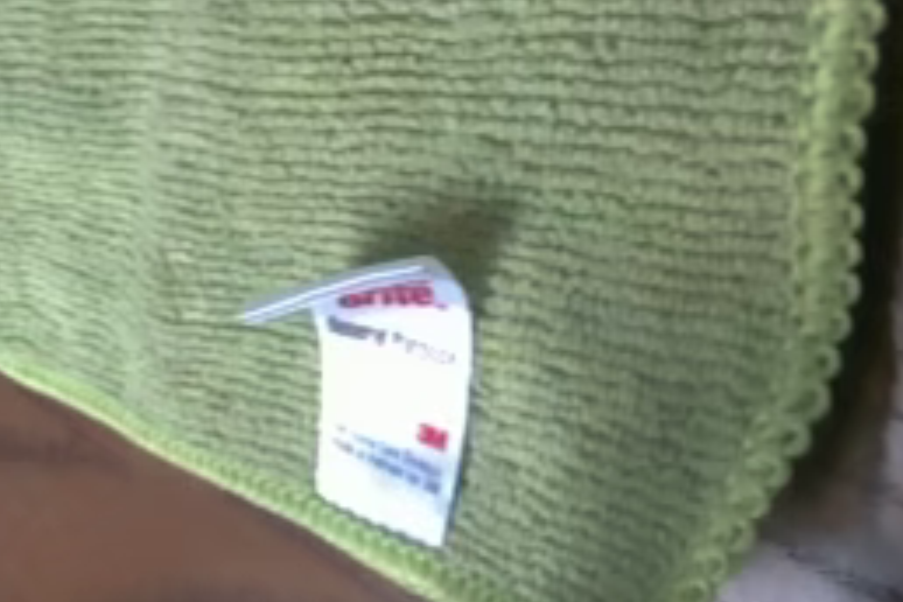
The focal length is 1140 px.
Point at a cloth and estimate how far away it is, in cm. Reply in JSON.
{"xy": [106, 57], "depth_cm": 15.1}
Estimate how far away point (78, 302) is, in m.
0.17
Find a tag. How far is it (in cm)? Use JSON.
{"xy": [393, 316], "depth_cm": 12.0}
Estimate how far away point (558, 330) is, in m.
0.11
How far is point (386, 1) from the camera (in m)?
0.11
